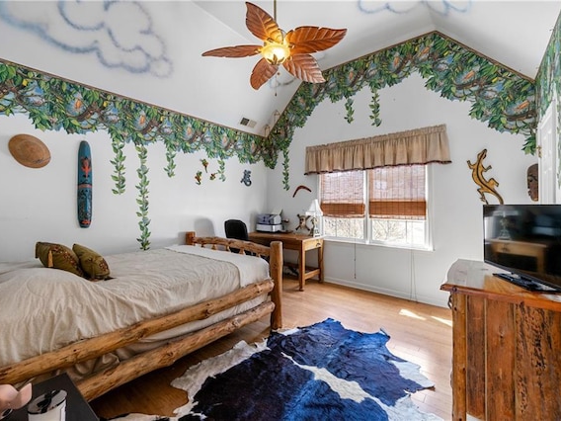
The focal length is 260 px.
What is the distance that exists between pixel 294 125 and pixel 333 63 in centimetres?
112

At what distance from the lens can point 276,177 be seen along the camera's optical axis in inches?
199

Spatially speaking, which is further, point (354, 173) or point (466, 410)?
point (354, 173)

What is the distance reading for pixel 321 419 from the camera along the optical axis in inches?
62.2

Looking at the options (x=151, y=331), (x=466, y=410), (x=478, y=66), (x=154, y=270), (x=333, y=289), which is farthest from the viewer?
(x=333, y=289)

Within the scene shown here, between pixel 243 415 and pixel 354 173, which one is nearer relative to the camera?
pixel 243 415

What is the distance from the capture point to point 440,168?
333 centimetres

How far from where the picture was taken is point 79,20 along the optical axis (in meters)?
2.40

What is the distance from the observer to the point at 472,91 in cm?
309

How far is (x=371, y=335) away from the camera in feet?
8.56

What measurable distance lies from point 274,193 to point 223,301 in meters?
3.08

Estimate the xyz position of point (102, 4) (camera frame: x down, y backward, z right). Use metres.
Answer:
(-1.87, -2.37, -1.62)

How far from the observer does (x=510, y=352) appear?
4.44ft

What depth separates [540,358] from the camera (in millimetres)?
1288

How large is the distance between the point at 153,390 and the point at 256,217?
3.34m

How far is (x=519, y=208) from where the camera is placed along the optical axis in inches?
63.2

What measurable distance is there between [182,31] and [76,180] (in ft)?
6.59

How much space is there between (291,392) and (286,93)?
14.2 feet

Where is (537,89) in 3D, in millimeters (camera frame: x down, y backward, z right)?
(-1204, -2647, 2560)

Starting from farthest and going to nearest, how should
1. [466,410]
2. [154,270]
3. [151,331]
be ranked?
[154,270]
[151,331]
[466,410]

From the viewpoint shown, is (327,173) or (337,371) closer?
(337,371)

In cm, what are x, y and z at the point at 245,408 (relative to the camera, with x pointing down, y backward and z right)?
(126, -167, -22)

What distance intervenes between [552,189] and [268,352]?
8.63 feet
